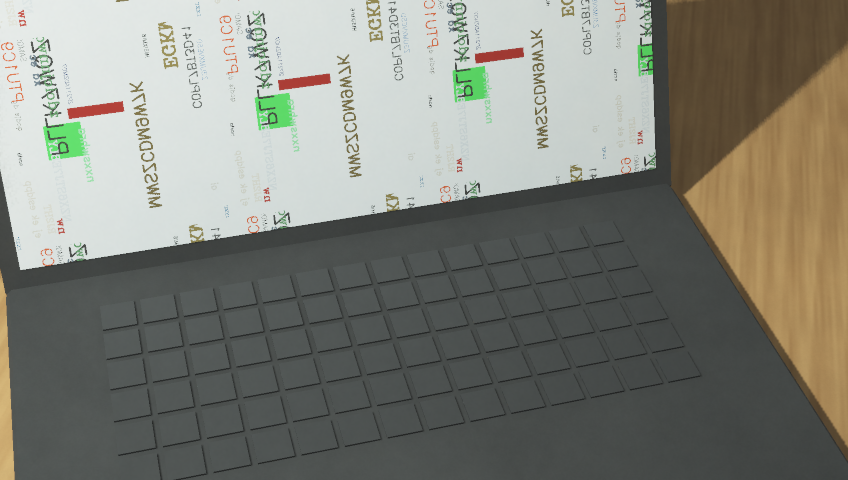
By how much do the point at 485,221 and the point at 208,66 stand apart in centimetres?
16.3

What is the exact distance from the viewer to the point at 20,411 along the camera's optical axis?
0.57 metres

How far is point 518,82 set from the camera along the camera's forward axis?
2.152 feet

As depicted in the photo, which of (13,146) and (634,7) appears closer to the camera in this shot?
(13,146)

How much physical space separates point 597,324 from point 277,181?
0.17 m

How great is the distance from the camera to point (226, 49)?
614mm

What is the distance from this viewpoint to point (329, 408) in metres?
0.57

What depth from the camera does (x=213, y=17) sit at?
60.8 centimetres

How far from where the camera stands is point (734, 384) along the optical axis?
58.8cm

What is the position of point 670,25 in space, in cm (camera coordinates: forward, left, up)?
(83.3, -16.0, 14.0)

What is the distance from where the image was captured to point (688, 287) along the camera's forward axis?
2.083 feet

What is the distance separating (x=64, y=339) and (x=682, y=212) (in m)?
0.32

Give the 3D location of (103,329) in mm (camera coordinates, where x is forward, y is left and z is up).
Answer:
(602, 151, -42)

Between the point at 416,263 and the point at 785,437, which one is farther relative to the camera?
the point at 416,263

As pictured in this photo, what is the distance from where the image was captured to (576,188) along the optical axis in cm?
68.2

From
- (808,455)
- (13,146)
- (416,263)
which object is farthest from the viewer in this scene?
(416,263)

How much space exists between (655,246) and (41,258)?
1.005 ft

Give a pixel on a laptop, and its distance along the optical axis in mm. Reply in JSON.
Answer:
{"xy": [368, 250], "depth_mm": 649}
